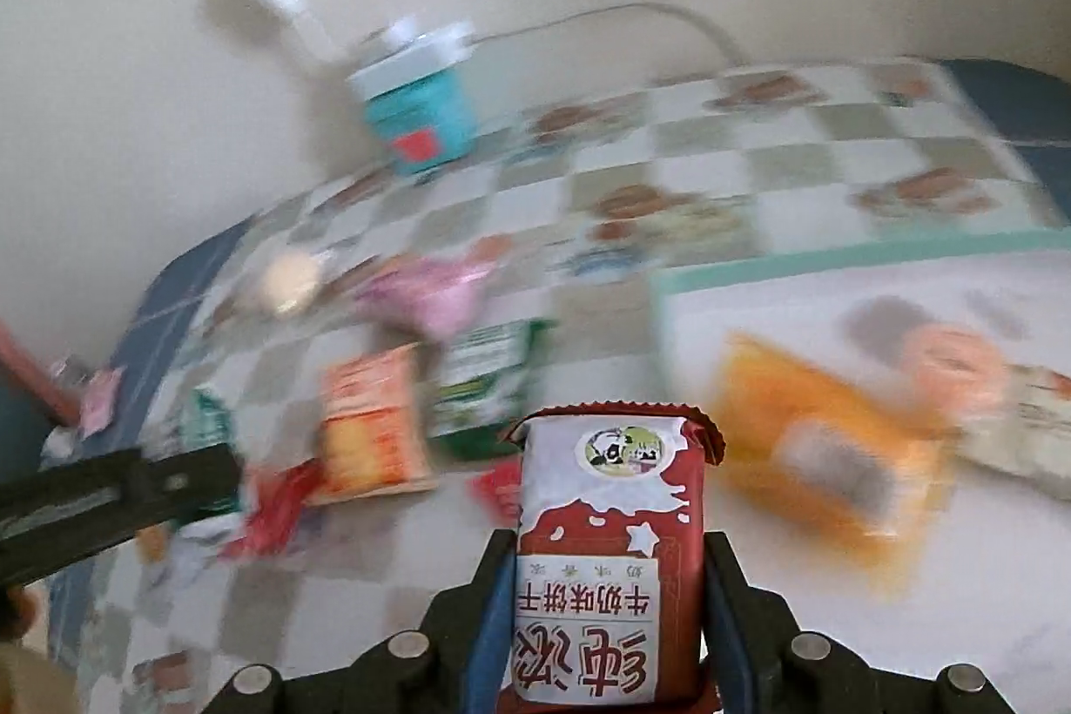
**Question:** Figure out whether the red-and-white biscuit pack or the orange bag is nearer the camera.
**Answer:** The red-and-white biscuit pack

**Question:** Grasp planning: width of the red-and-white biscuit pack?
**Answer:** 3.9 cm

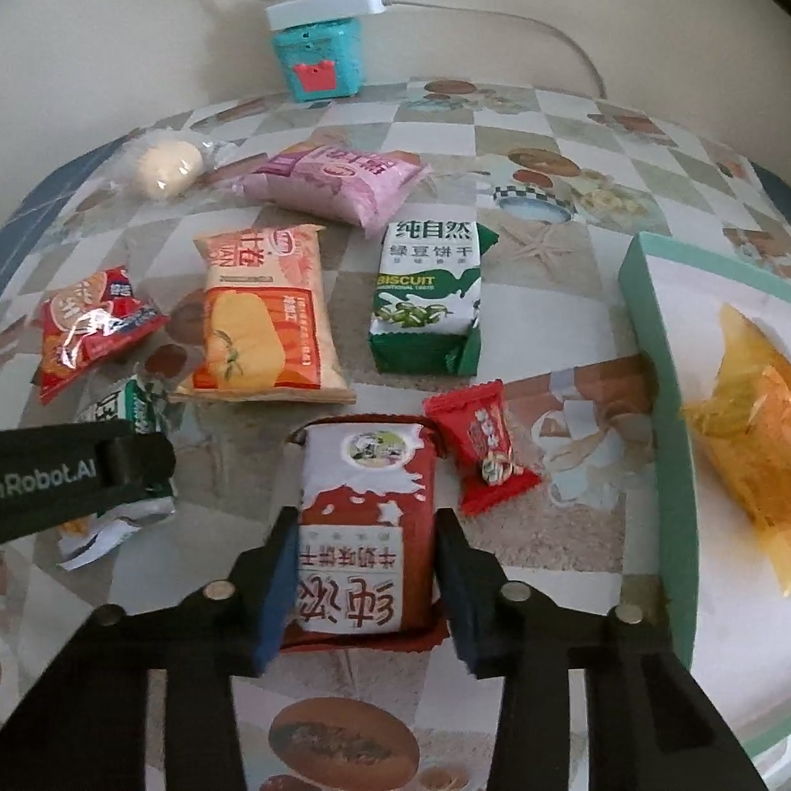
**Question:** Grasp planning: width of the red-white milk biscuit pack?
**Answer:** 3.8 cm

